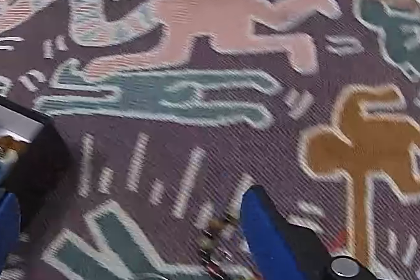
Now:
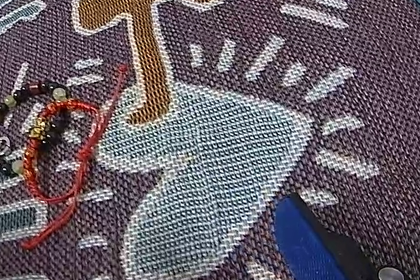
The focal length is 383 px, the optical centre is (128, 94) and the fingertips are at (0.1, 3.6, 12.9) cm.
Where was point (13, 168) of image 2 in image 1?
out of view
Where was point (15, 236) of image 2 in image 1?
out of view
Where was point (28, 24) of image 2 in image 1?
[253, 131]
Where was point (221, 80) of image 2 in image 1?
[402, 271]
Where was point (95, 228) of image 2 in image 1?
out of view
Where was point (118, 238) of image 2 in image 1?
out of view
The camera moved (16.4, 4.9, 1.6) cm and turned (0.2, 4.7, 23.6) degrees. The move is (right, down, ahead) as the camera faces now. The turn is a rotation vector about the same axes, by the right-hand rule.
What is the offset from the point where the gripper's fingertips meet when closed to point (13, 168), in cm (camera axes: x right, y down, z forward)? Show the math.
In image 1: out of view, so can't triangulate
Depth ~ 21.1 cm
Right of the camera ~ -6.6 cm
Down from the camera ~ 4.3 cm
From the fingertips = (right, down, depth) - fingertips = (-6.6, 4.3, 21.1) - (0.1, 3.6, 12.9) = (-6.7, 0.7, 8.2) cm
Between the fingers? no
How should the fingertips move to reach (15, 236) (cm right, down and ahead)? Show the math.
In image 1: out of view, so can't triangulate
Depth ~ 19.0 cm
Right of the camera ~ -6.1 cm
Down from the camera ~ 7.7 cm
From the fingertips = (right, down, depth) - fingertips = (-6.1, 7.7, 19.0) - (0.1, 3.6, 12.9) = (-6.2, 4.1, 6.1) cm
Between the fingers? no
